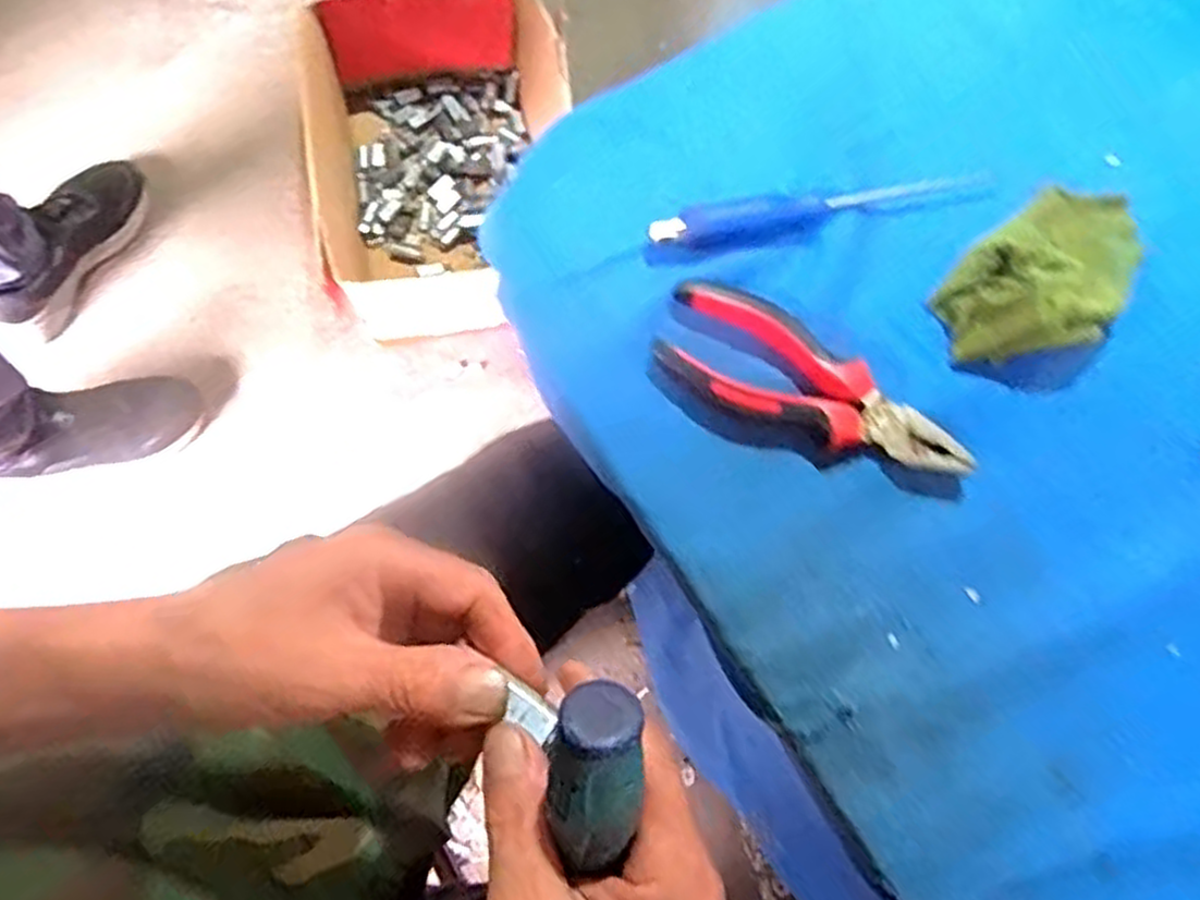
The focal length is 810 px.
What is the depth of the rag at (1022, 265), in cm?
42.1
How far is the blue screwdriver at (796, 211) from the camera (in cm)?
41.9
